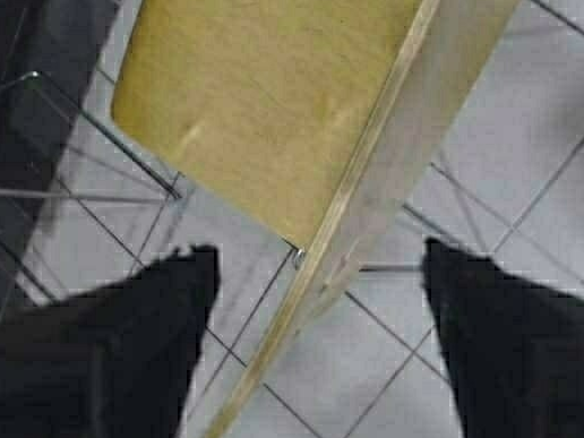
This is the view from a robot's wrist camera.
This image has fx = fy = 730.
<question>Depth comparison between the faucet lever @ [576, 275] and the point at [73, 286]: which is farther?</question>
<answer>The camera can't see the faucet lever from here.</answer>
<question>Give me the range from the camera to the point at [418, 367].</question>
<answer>1224 mm.</answer>
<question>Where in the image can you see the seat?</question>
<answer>[269, 76]</answer>
